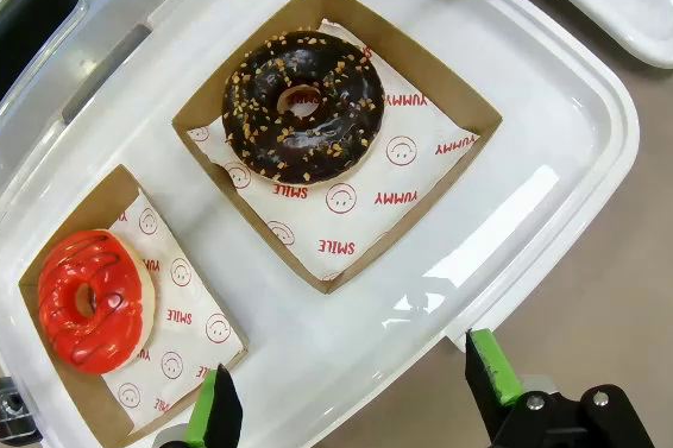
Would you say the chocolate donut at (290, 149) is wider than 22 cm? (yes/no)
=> No.
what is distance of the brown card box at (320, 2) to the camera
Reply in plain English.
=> From the viewpoint of this photo, the brown card box at (320, 2) is 24.4 cm away.
